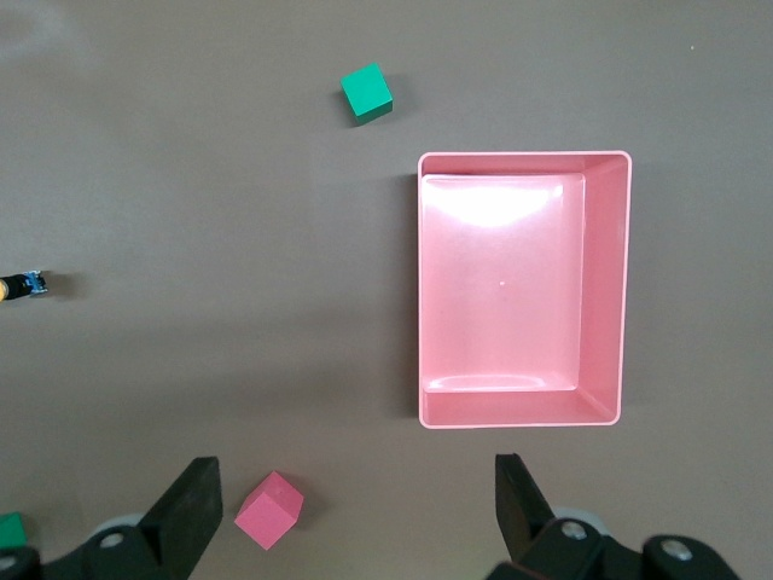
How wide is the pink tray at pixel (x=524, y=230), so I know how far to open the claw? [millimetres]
Approx. 254 mm.
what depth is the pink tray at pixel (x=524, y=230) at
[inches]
Approx. 24.8 in.
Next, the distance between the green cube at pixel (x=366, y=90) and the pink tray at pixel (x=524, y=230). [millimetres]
Approx. 273 mm.
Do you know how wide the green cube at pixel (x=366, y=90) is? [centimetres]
Approx. 4.9 cm.
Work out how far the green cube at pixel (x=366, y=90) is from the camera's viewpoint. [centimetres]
Approx. 56.2 cm.
